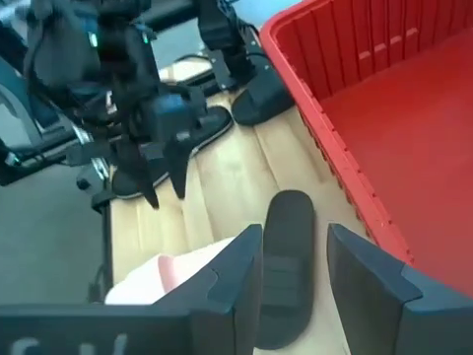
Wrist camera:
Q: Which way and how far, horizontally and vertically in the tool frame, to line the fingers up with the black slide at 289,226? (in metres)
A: right 0.020 meters; down 0.186 meters
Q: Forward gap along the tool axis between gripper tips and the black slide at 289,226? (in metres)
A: roughly 0.342 meters
